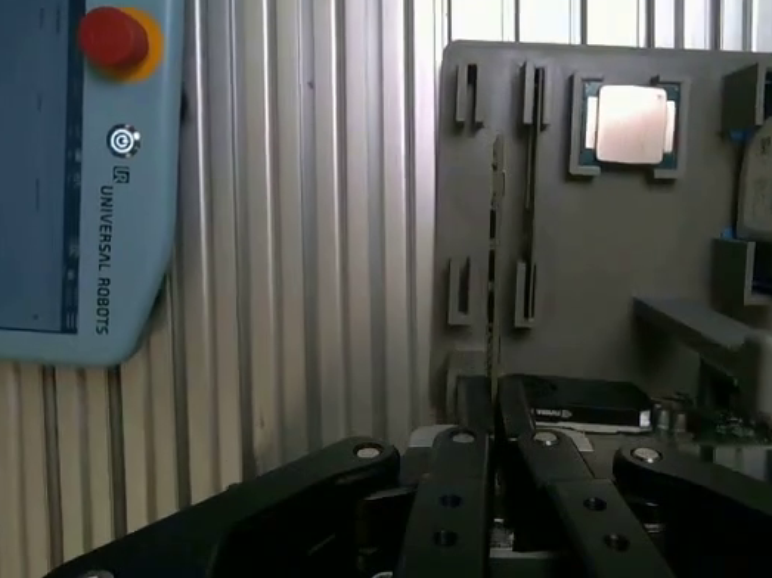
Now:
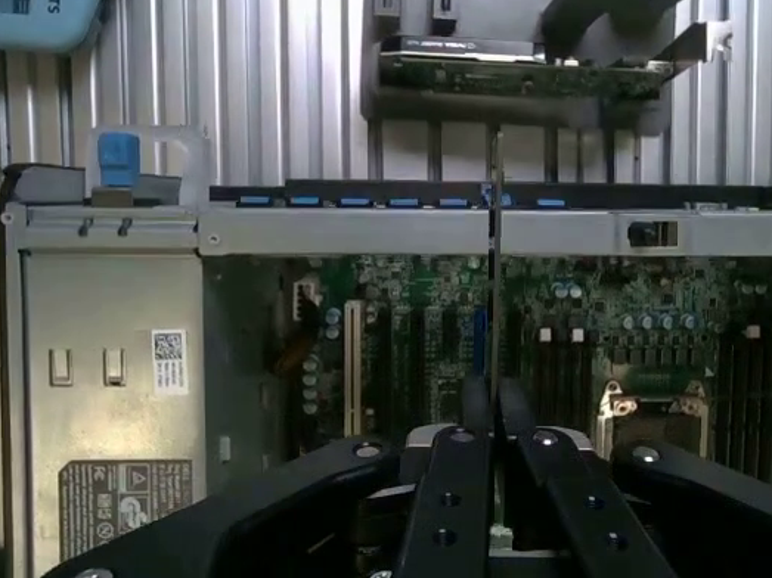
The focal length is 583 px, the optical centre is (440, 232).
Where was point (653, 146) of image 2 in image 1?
hidden
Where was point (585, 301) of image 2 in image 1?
out of view
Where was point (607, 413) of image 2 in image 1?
out of view
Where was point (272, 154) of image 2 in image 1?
hidden
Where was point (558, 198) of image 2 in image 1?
hidden
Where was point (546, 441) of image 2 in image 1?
on the gripper
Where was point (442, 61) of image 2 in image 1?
hidden
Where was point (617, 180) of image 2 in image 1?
hidden
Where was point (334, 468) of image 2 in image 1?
on the gripper
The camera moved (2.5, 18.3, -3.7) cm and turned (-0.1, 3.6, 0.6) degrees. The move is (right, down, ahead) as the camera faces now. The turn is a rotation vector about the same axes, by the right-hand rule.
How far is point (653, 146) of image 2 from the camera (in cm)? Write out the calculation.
Match in image 1: hidden, so can't triangulate
Depth ≈ 39.8 cm
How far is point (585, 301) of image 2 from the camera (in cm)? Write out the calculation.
Match in image 1: out of view, so can't triangulate
Depth ≈ 37.8 cm
